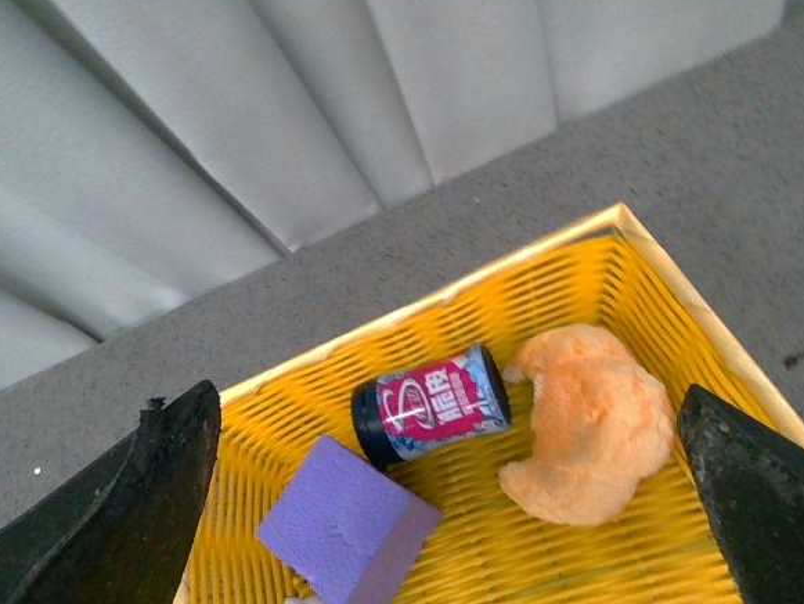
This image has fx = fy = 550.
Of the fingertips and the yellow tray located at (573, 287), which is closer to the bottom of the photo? The fingertips.
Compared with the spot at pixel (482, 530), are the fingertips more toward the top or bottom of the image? Top.
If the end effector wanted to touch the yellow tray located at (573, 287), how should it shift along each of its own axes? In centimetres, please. Right by 9.0 cm, down by 7.8 cm, forward by 18.8 cm.
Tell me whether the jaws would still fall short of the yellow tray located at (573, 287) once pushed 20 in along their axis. No.
